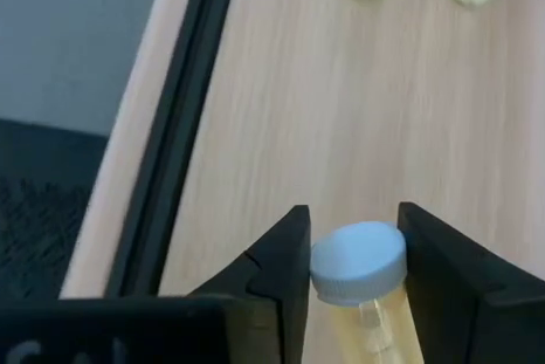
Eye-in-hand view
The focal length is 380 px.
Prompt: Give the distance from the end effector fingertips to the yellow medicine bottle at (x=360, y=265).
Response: About 0.020 m.

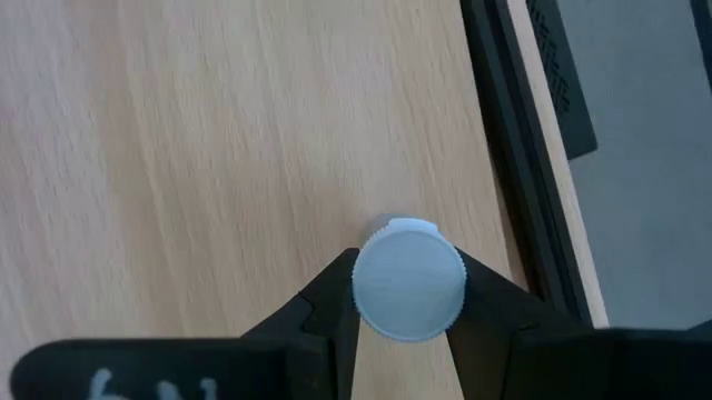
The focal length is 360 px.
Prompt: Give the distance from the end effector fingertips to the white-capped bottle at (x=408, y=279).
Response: About 0.025 m.

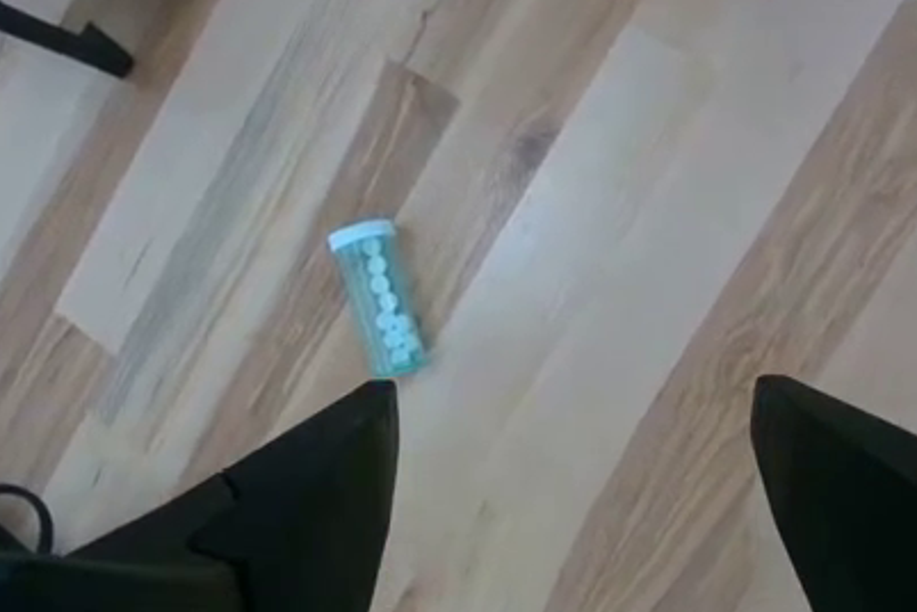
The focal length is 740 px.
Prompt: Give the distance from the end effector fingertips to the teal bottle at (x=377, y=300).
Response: About 0.206 m.

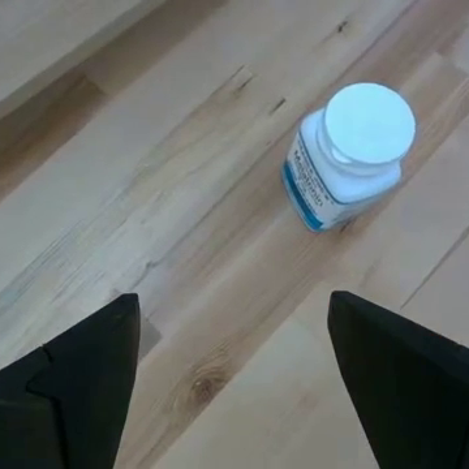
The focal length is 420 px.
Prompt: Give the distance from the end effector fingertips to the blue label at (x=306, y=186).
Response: About 0.133 m.

